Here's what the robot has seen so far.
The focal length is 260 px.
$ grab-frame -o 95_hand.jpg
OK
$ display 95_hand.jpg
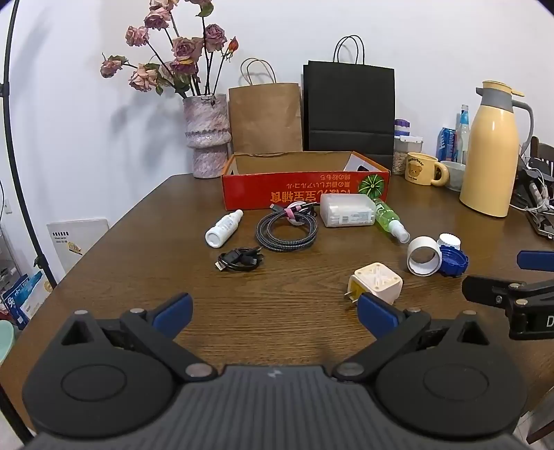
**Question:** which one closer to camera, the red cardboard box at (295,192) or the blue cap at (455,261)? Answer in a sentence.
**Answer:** The blue cap is nearer.

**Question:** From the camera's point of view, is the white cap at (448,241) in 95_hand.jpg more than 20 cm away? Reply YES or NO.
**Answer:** YES

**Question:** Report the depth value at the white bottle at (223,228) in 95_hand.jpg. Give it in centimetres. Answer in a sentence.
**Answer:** I'd estimate 37.1 cm.

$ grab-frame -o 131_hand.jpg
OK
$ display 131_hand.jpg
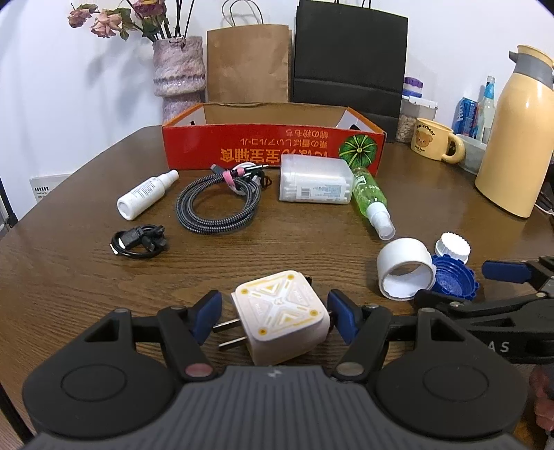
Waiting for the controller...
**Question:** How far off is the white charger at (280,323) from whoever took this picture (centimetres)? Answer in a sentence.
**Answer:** I'd say 11.7 cm.

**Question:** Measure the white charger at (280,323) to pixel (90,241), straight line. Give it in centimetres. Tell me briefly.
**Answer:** approx 23.9 cm

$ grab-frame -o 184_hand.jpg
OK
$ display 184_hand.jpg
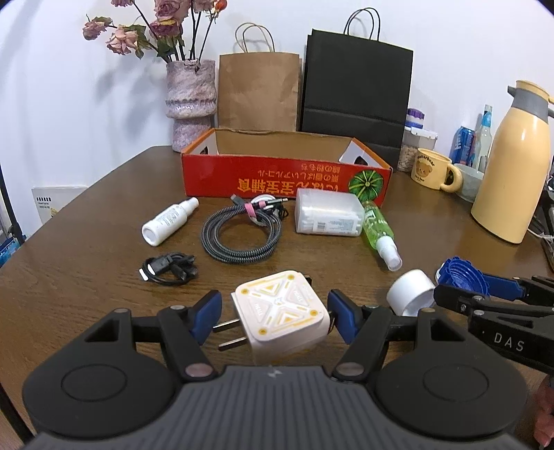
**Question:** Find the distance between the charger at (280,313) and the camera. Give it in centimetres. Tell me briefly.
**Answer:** Roughly 12.1 cm.

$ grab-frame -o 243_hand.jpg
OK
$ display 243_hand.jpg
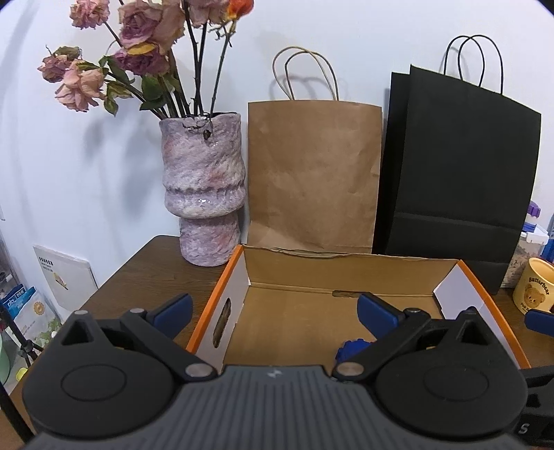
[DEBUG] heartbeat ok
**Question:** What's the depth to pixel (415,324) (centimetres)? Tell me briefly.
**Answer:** Close to 8.2 cm.

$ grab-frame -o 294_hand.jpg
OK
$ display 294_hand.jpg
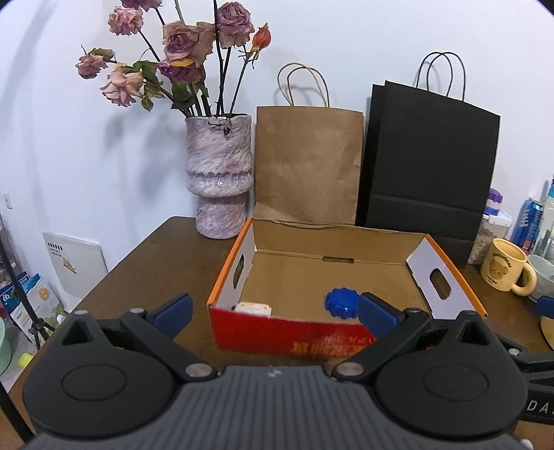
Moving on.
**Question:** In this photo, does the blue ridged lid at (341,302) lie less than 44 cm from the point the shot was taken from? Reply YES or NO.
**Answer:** YES

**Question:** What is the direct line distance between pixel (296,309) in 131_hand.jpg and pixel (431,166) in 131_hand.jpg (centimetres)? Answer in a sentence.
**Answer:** It's about 48.3 cm.

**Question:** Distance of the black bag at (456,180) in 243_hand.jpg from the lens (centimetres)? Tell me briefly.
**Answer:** Looks like 28.8 cm.

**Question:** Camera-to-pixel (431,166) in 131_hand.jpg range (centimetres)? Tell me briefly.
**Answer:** About 45.3 cm.

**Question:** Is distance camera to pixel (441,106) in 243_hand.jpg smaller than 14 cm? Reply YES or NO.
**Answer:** NO

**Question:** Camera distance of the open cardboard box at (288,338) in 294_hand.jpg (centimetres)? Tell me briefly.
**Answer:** Estimated at 25.1 cm.

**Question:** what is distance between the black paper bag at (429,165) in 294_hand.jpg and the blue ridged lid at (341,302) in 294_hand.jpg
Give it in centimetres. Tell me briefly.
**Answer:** Close to 28.4 cm.

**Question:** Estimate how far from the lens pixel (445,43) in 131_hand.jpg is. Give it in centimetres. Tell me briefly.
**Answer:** Maybe 46.9 cm.

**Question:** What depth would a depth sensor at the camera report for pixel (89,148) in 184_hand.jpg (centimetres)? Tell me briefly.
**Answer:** Depth: 71.7 cm.

